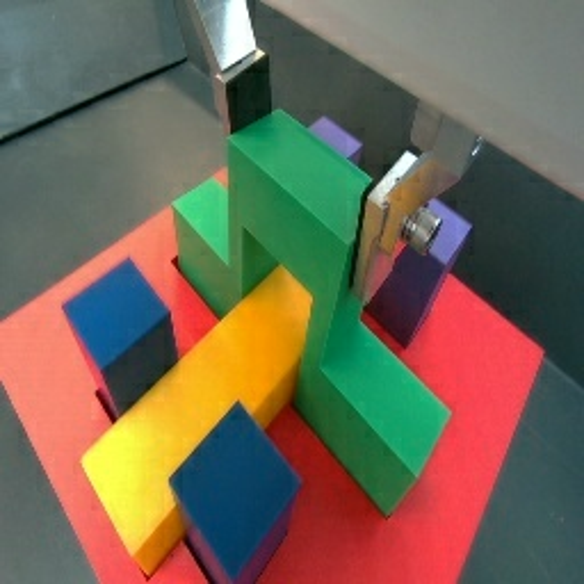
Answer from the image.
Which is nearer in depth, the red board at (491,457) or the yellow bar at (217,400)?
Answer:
The yellow bar.
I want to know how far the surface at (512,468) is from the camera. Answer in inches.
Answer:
9.3 inches.
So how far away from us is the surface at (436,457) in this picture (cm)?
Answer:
18.0 centimeters.
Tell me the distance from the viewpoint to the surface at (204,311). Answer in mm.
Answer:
208 millimeters.
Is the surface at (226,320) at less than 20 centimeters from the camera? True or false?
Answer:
True.
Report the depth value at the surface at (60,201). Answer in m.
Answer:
0.316 meters.
